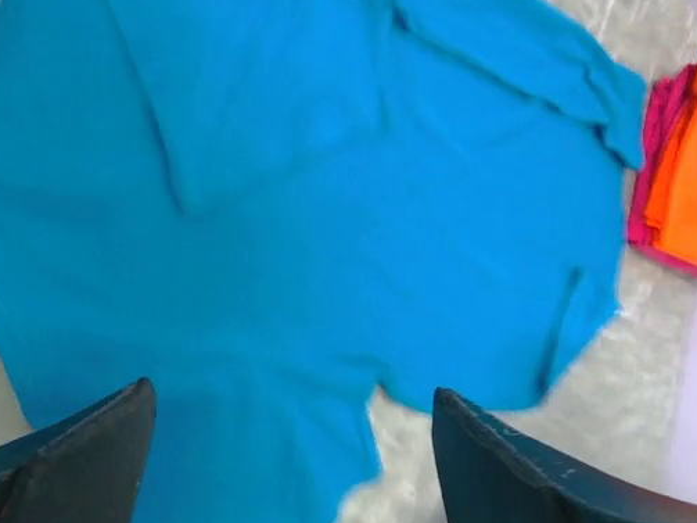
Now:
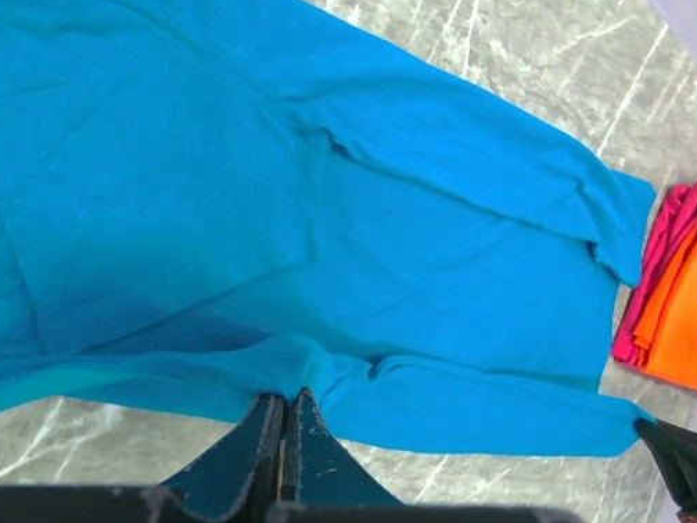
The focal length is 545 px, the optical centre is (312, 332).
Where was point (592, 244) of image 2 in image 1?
[601, 129]
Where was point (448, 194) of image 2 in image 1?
[486, 73]
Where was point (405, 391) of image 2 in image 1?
[470, 259]
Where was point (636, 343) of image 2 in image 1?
[648, 223]
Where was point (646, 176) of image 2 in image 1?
[635, 69]
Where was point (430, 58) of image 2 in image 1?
out of view
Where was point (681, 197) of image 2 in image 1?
[667, 88]
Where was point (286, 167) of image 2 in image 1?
[358, 35]
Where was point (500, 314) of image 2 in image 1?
[536, 192]
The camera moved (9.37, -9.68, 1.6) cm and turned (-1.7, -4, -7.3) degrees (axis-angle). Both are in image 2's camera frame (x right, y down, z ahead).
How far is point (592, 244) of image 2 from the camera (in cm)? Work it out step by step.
In image 1: (601, 129)
Lens distortion: small
Without the rotation = (601, 129) rotated by (1.7, 4, 7.3) degrees = (681, 144)
Parallax in y = 144 - 244 = -100 px
Pixels from centre = 144 - 332 = -188 px
Depth = (focal length · move down - pixels from centre · move ahead) / parallax = (545 · (-9.68) - (-188) · 1.6) / (-100) = (-5275.6 - (-300.8)) / (-100) = -4974.8 / (-100) = 49.7 cm
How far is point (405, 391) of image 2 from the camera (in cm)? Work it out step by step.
In image 1: (470, 259)
Lens distortion: small
Without the rotation = (470, 259) rotated by (1.7, 4, 7.3) degrees = (522, 264)
Parallax in y = 264 - 391 = -127 px
Pixels from centre = 264 - 332 = -68 px
Depth = (focal length · move down - pixels from centre · move ahead) / parallax = (545 · (-9.68) - (-68) · 1.6) / (-127) = (-5275.6 - (-108.8)) / (-127) = -5166.8 / (-127) = 40.7 cm
